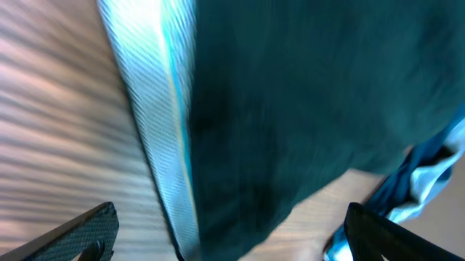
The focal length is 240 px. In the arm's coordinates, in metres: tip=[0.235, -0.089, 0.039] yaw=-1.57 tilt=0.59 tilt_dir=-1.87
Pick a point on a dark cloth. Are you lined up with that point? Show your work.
Dark cloth: at (328, 88)
Going straight down, the gripper lands at: (178, 142)
Offset right in the picture ≈ 0.132 m
Offset up in the picture ≈ -0.001 m
Picture right, in the arm's axes = (cos(yaw), sin(yaw)) = (cos(-1.57), sin(-1.57)) = (0.001, -1.000)
Picture up, in the arm's axes = (-sin(yaw), cos(yaw)) = (1.000, 0.001)
Move = offset right · picture right + offset up · picture up = 0.132 · (0.001, -1.000) + (-0.001) · (1.000, 0.001) = (-0.001, -0.132) m
Goal = tip + move = (0.235, -0.089) + (-0.001, -0.132) = (0.234, -0.221) m
Distance to move = √((-0.001)² + (-0.132)²) = 0.132 m
Lined up (within 0.02 m)? 0.132 ≥ 0.02, so no
